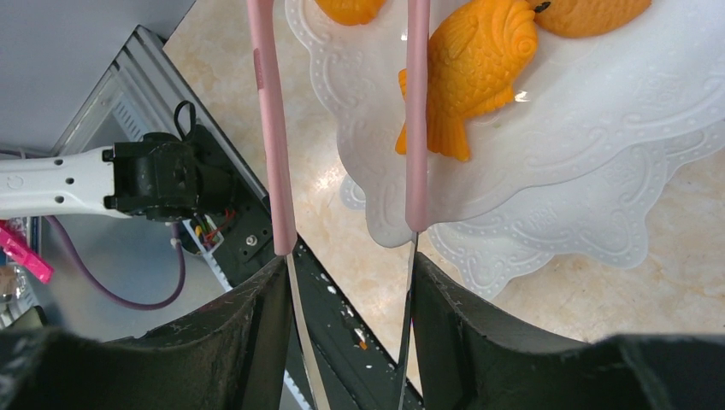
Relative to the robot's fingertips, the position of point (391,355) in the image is lower.
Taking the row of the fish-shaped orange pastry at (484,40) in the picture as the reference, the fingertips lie below it.
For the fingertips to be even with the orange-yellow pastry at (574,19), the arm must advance 4cm.
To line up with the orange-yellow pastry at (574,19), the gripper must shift right.
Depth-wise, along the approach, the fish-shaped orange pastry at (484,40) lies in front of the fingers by 4cm.
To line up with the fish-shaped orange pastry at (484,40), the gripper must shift right.
